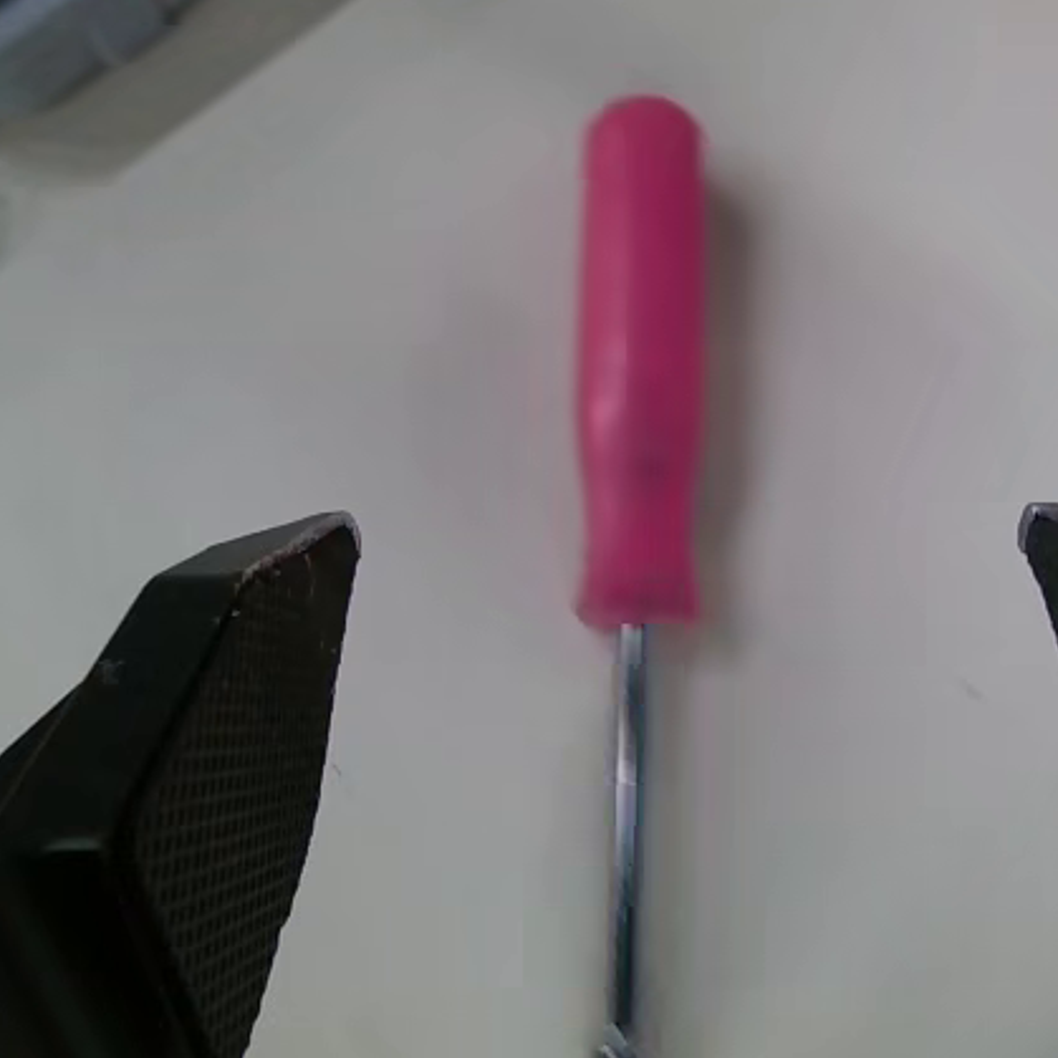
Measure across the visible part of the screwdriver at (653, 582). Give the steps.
True span ≈ 1.7 cm
Edges: (583, 581), (696, 583)
Span in pixels = √((696 − 583)² + (583 − 581)²) = 113 px
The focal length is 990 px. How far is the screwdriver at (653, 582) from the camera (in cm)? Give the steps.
Depth = focal length × true span / span in pixels = 990 × 1.7 / 113 = 14.9 cm
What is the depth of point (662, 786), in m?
0.143
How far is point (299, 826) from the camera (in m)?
0.082
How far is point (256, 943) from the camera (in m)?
0.071
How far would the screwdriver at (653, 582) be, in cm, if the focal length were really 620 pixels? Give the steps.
Depth = focal length × true span / span in pixels = 620 × 1.7 / 113 = 9.3 cm
